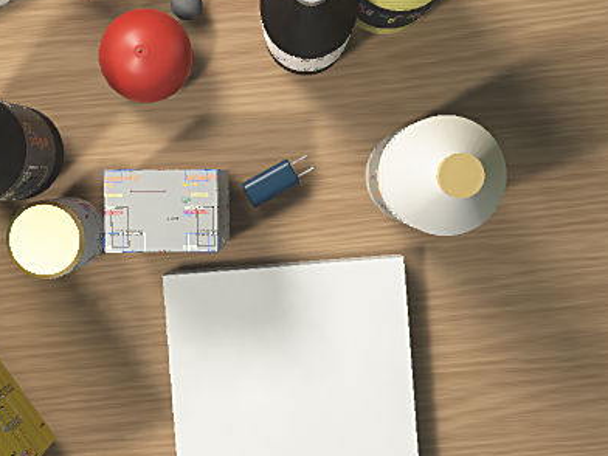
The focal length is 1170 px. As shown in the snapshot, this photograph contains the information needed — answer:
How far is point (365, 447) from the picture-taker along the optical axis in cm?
105.6

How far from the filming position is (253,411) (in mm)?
1053

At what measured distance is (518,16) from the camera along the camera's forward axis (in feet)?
3.543

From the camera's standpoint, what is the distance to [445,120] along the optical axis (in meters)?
0.844

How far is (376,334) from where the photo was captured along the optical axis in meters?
1.051

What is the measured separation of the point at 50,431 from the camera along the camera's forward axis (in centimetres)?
108.6
